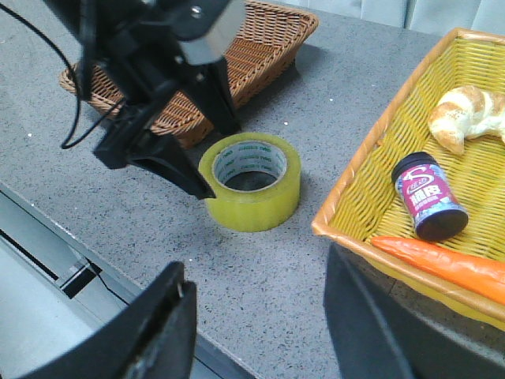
(1) what length is the dark can at (420, 181)
Answer in millimetres. Number only.
Solution: 86
(2) What's the dark can at (420, 181)'s width in millimetres? Number only.
Solution: 43
(3) If I'm looking through this camera, how far away is the tape at (260, 209) in millimetres? Number only.
Solution: 389
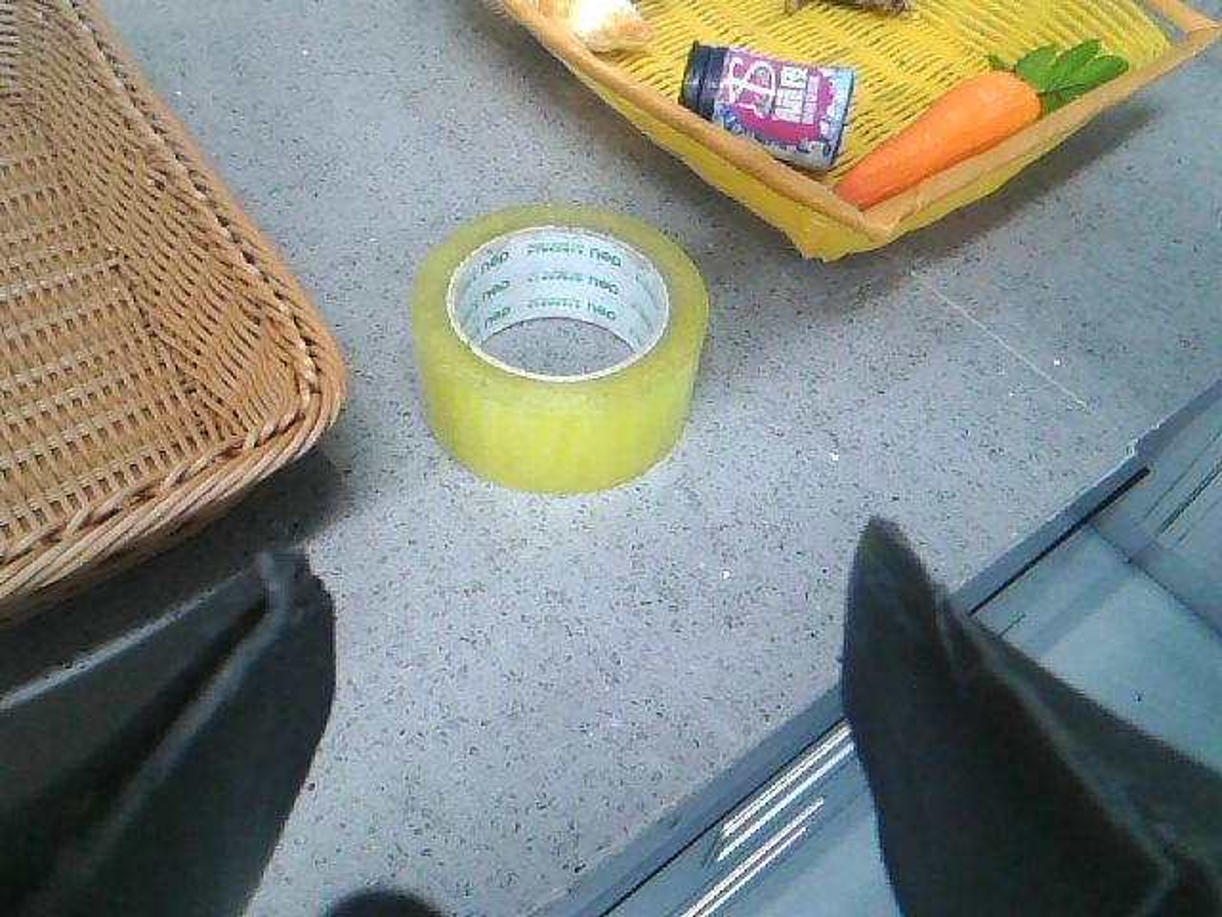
(4) If I'm looking through this camera, how far away is the brown basket at (172, 371) in millimetres? Number only.
Solution: 352
